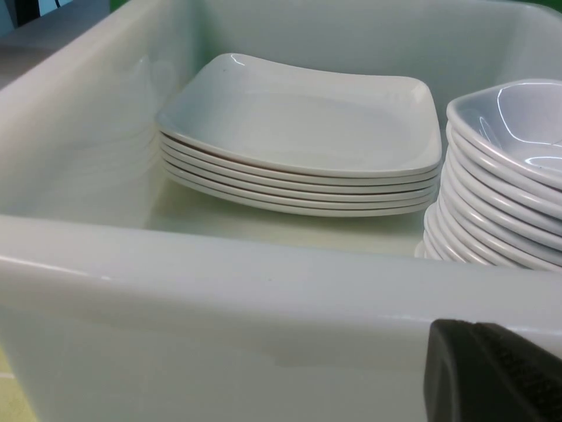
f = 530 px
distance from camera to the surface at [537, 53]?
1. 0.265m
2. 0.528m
2

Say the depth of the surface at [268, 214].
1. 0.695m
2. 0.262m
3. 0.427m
3

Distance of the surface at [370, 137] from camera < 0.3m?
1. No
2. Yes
1

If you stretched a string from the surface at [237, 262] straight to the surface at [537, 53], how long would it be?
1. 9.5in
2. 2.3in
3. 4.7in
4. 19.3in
4

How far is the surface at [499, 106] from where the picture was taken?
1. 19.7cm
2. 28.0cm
2

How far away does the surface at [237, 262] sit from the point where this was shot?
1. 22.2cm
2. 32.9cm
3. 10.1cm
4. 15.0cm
4

